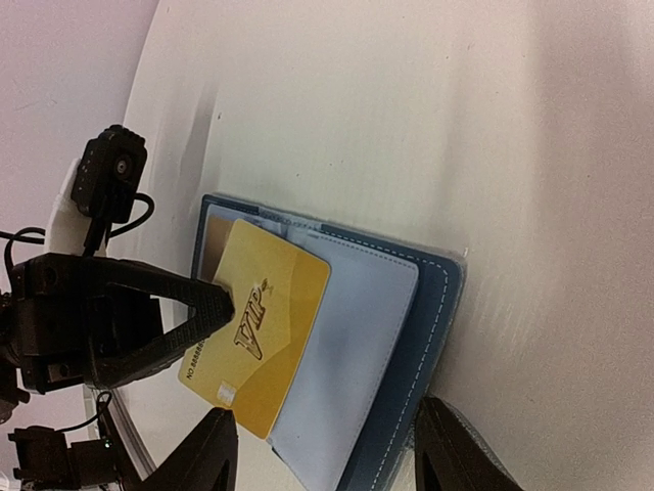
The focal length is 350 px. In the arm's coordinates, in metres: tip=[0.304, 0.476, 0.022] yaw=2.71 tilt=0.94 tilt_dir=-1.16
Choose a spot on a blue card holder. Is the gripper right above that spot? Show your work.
Blue card holder: at (371, 465)
Where the gripper would land: (349, 412)
Offset right in the picture ≈ 0.009 m
Offset up in the picture ≈ -0.017 m
Picture right, in the arm's axes = (cos(yaw), sin(yaw)) = (cos(2.71), sin(2.71)) = (-0.908, 0.418)
Picture up, in the arm's axes = (-sin(yaw), cos(yaw)) = (-0.418, -0.908)
Move = offset right × picture right + offset up × picture up = 0.009 × (-0.908, 0.418) + (-0.017) × (-0.418, -0.908) = (-0.001, 0.019) m
Target = tip + move = (0.304, 0.476) + (-0.001, 0.019) = (0.303, 0.495) m
Distance to move = √((-0.001)² + 0.019²) = 0.019 m
Lined up (within 0.02 m)? 0.019 < 0.02, so yes
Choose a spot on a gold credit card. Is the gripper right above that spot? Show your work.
Gold credit card: at (241, 368)
Where the gripper would land: (349, 412)
Offset right in the picture ≈ -0.059 m
Offset up in the picture ≈ 0.005 m
Picture right, in the arm's axes = (cos(yaw), sin(yaw)) = (cos(2.71), sin(2.71)) = (-0.908, 0.418)
Picture up, in the arm's axes = (-sin(yaw), cos(yaw)) = (-0.418, -0.908)
Move = offset right × picture right + offset up × picture up = -0.059 × (-0.908, 0.418) + 0.005 × (-0.418, -0.908) = (0.051, -0.029) m
Target = tip + move = (0.304, 0.476) + (0.051, -0.029) = (0.355, 0.447) m
Distance to move = √(0.051² + (-0.029)²) = 0.059 m
Lined up (within 0.02 m)? 0.059 ≥ 0.02, so no
